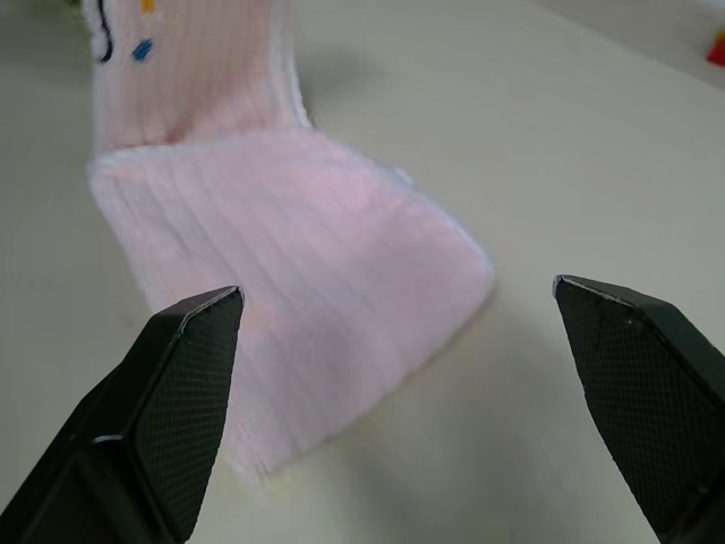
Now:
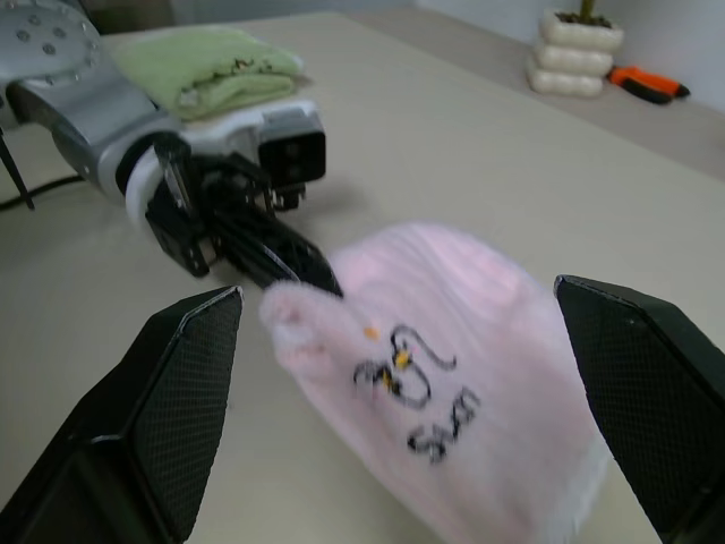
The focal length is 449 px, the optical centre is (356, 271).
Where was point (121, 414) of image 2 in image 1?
on the gripper
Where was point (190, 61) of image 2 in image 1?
out of view
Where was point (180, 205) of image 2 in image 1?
moved
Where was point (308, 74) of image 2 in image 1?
out of view
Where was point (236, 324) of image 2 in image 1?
on the gripper
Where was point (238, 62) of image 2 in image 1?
out of view
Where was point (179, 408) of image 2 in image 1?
on the gripper
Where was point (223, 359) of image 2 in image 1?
on the gripper
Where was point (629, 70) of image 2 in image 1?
out of view
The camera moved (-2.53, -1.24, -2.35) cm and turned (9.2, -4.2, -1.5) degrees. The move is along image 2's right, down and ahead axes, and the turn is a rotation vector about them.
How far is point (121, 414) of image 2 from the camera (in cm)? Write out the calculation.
In image 1: it moves with the camera, so can't triangulate
Estimated depth: about 5.8 cm
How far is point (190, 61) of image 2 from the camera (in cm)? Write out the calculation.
In image 1: out of view, so can't triangulate
Estimated depth: about 45.0 cm
